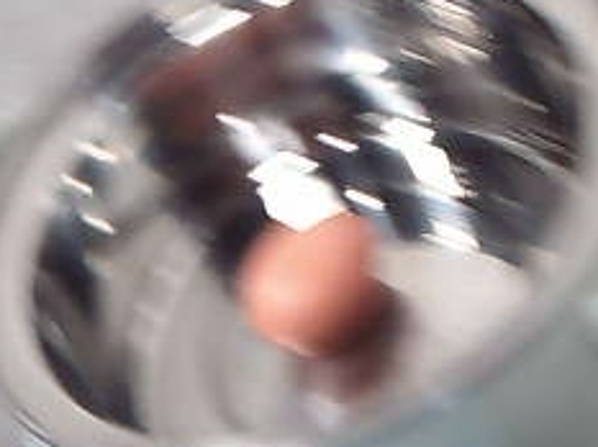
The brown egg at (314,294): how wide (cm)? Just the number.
4.8
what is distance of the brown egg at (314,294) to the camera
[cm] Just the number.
41.1
